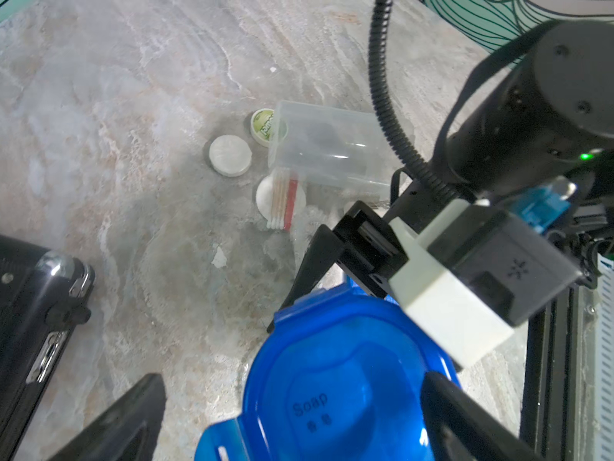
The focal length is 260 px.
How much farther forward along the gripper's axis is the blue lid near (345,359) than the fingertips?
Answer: 0.006 m
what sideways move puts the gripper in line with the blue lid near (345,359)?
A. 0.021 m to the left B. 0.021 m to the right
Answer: B. 0.021 m to the right
